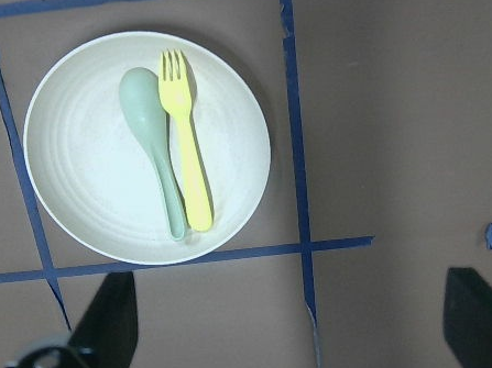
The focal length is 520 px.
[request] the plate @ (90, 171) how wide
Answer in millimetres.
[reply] 198 millimetres
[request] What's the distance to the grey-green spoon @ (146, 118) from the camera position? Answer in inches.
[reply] 16.3 inches
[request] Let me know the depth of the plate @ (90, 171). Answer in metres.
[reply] 0.448 metres
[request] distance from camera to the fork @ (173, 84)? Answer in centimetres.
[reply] 40.3 centimetres
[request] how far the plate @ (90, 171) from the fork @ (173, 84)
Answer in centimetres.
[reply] 11.4 centimetres
